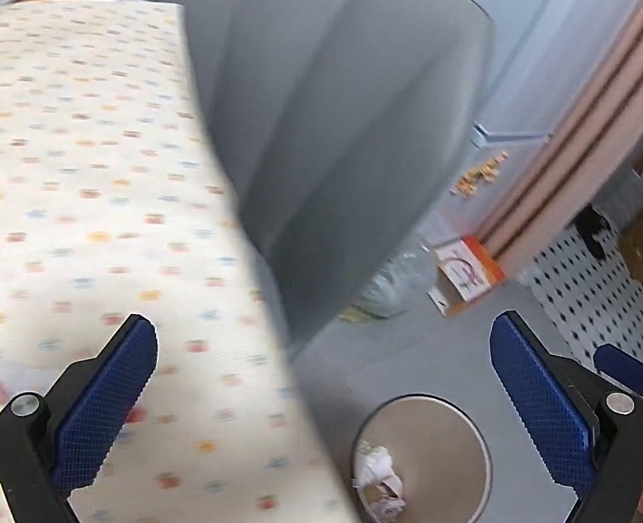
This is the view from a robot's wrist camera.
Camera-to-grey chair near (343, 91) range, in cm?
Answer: Around 48.7 centimeters.
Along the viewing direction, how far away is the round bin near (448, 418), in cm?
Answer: Around 62.8 centimeters.
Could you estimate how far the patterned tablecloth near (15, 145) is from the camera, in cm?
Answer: Around 23.0 centimeters.
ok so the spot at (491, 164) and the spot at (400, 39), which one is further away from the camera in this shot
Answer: The spot at (491, 164).
